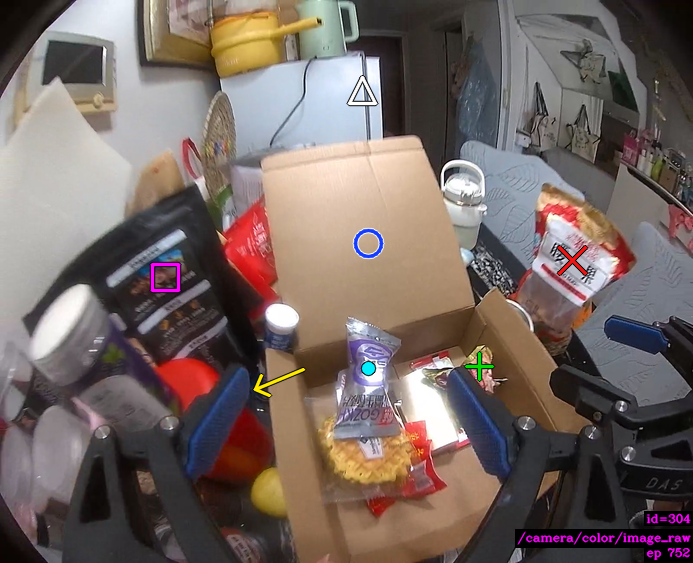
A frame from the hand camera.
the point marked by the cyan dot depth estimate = 24 centimetres.
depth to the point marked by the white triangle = 67 centimetres.
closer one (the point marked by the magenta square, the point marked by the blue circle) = The point marked by the magenta square.
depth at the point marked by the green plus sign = 27 centimetres.
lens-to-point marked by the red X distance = 26 centimetres.
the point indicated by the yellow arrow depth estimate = 32 centimetres.
